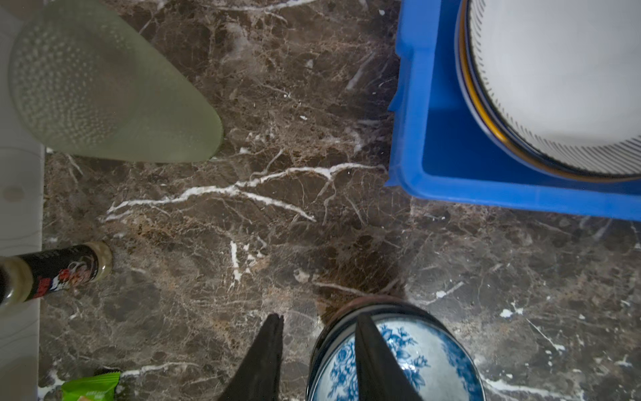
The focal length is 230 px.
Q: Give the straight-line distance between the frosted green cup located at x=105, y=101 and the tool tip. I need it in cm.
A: 15.1 centimetres, roughly.
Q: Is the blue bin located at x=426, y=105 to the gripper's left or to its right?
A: Right for the blue bin located at x=426, y=105.
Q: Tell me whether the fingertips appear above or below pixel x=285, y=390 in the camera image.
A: The fingertips appear above pixel x=285, y=390 in the camera image.
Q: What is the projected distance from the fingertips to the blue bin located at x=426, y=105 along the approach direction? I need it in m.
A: About 0.073 metres.
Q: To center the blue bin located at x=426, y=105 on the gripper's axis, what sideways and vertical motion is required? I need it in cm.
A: Move 6.3 centimetres right and 7.6 centimetres up.
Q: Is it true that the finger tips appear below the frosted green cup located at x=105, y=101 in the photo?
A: Yes.
